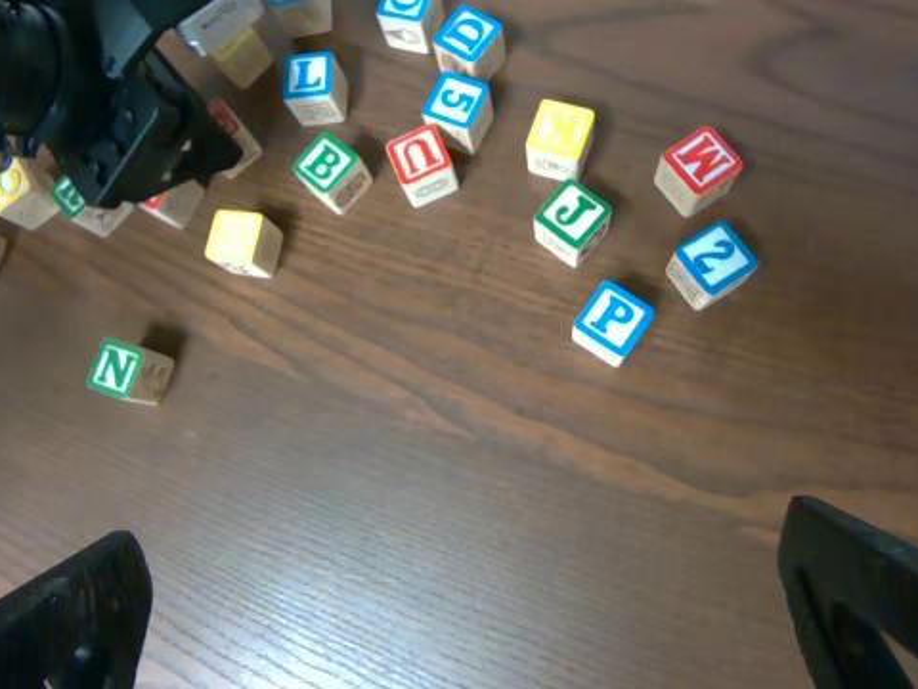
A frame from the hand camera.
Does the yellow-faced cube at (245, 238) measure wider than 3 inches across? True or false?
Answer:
false
